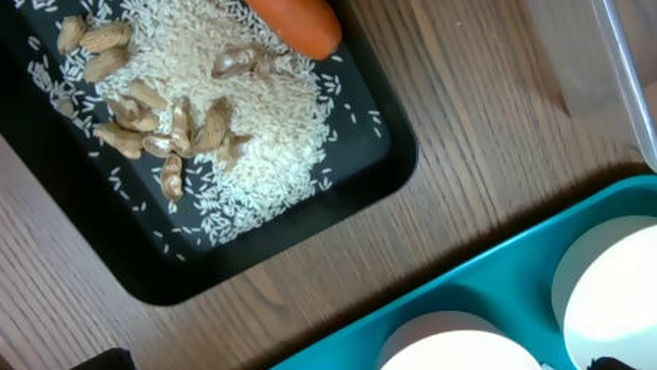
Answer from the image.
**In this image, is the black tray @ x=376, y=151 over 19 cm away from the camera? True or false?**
true

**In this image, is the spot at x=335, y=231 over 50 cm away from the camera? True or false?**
false

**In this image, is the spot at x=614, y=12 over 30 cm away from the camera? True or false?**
false

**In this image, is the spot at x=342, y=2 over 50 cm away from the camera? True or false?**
false

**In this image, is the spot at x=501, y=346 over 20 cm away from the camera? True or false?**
true

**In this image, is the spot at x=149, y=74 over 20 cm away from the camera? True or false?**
true

